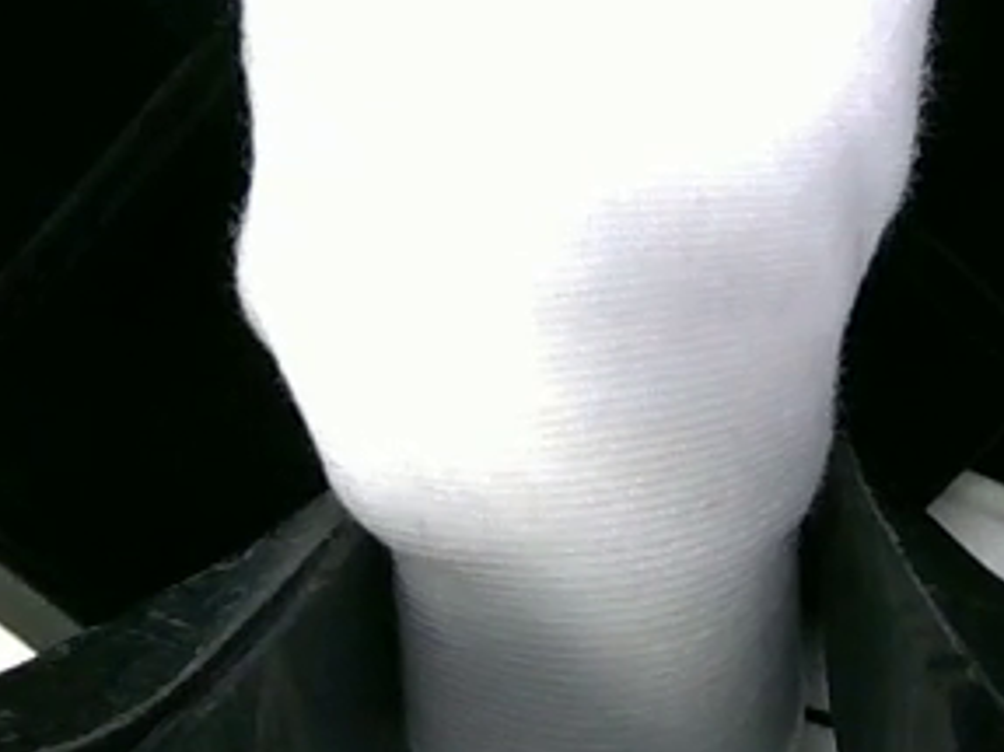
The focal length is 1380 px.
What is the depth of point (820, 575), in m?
0.140
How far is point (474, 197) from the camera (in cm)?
9.9
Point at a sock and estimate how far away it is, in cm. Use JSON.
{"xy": [585, 71], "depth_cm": 9.5}
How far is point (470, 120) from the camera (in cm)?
9.7
